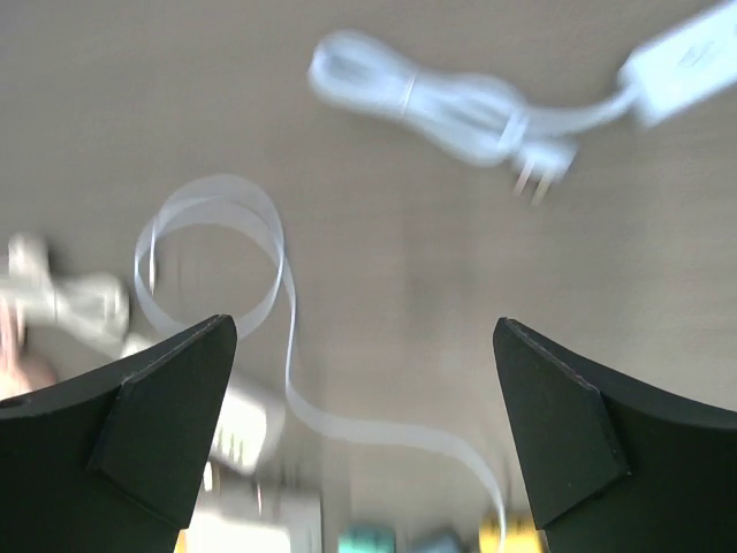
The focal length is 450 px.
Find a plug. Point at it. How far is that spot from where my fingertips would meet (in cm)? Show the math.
Where the fingertips would meet: at (361, 330), depth ≈ 14.9 cm
Plug: at (544, 161), depth ≈ 32.5 cm
Ahead = object depth − fingertip depth = 32.5 − 14.9 = 17.6 cm
Right of the fingertips ≈ 12.9 cm
Down from the fingertips ≈ -10.1 cm
Total distance = √(ahead² + right² + down²) = √(17.6² + 12.9² + (-10.1)²) = 24.0 cm
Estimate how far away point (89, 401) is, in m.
0.078
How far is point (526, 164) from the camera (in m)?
0.330
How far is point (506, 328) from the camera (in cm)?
13.9
